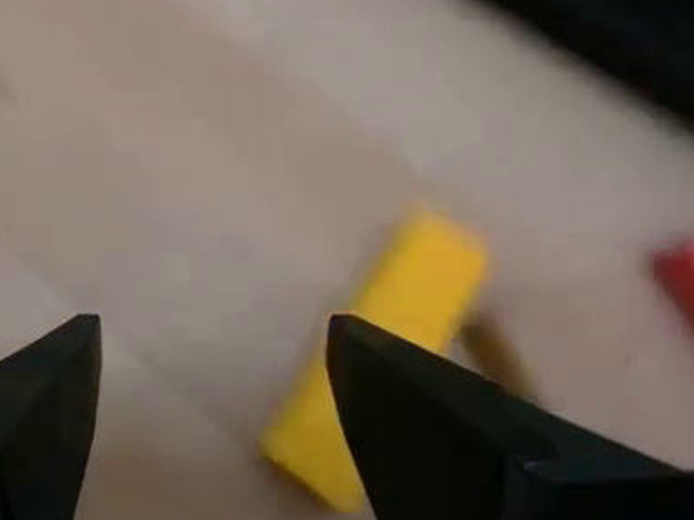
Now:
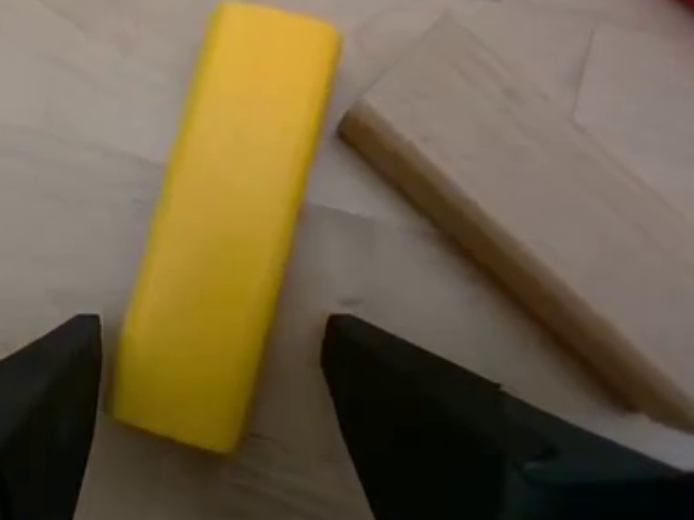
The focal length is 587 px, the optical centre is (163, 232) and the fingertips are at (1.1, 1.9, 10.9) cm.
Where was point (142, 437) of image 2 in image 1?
[273, 479]
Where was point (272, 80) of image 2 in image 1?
[446, 279]
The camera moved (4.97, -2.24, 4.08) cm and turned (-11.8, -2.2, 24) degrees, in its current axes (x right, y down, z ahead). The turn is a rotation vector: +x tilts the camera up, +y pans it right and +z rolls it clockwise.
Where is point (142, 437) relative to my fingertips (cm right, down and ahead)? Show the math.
Match in image 1: (273, 479)
Lens distortion: small
Corrected for the turn = (273, 479) rotated by (11.8, 2.2, -24) degrees = (353, 285)
Shift in x = 353 − 142 = 211 px
Pixels from centre = 353 − 163 = 190 px
Depth = (focal length × move right − pixels from centre × move ahead) / shift = (587 × 4.97 − 190 × 4.08) / 211 = (2917.39 − 775.2) / 211 = 2142.19 / 211 = 10.2 cm
Right of the camera = (x − centre x) × depth / focal length = (142 − 163) × 10.2 / 587 = -0.4 cm
Down from the camera = (y − centre y) × depth / focal length = (437 − 232) × 10.2 / 587 = 3.6 cm
Offset = (right, down, depth) − fingertips = (-0.4, 3.6, 10.2) − (1.1, 1.9, 10.9) = (-1.5, 1.7, -0.7) cm
Between the fingers? maybe
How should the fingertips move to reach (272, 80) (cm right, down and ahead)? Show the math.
Match in image 1: (446, 279)
Lens distortion: small
Corrected for the turn = (446, 279) rotated by (11.8, 2.2, -24) degrees = (450, 31)
Shift in x = 450 − 272 = 178 px
Pixels from centre = 450 − 163 = 287 px
Depth = (focal length × move right − pixels from centre × move ahead) / shift = (587 × 4.97 − 287 × 4.08) / 178 = (2917.39 − 1170.96) / 178 = 1746.43 / 178 = 9.8 cm
Right of the camera = (x − centre x) × depth / focal length = (272 − 163) × 9.8 / 587 = 1.8 cm
Down from the camera = (y − centre y) × depth / focal length = (80 − 232) × 9.8 / 587 = -2.5 cm
Offset = (right, down, depth) − fingertips = (1.8, -2.5, 9.8) − (1.1, 1.9, 10.9) = (0.7, -4.4, -1.1) cm
Between the fingers? no
